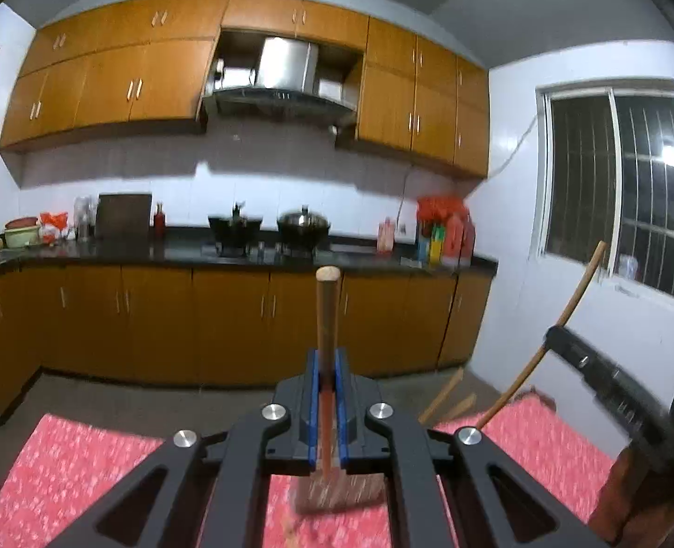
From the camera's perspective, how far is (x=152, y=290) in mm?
1189

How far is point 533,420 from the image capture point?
0.55 metres

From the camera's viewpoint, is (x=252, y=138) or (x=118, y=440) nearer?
(x=118, y=440)

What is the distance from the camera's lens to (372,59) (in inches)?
57.30

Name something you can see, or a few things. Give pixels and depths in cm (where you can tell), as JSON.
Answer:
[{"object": "red floral tablecloth", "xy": [71, 472]}, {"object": "wooden spatula", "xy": [328, 308]}, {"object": "dark kitchen counter", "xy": [188, 252], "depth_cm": 133.0}, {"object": "flat blade", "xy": [342, 493], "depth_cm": 30.9}, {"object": "cloth", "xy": [514, 434], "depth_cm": 50.8}]

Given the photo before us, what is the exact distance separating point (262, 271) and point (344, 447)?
1.35m

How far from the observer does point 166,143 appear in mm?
1513

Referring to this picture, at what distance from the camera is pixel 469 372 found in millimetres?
2003

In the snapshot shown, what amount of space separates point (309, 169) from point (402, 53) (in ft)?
3.56

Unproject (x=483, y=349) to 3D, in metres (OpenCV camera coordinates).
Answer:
(1.129, 0.566, 1.942)

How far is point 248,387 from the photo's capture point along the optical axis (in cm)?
153.4

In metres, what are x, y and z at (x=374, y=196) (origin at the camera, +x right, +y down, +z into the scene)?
(0.280, -0.574, 2.077)

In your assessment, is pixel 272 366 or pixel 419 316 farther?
pixel 419 316

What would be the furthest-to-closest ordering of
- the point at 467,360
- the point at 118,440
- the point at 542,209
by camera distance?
the point at 467,360
the point at 542,209
the point at 118,440

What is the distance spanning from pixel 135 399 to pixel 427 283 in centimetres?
183.6

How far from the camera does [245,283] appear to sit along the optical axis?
1.34m

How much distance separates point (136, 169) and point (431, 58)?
219.6 cm

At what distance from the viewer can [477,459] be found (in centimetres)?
5.6
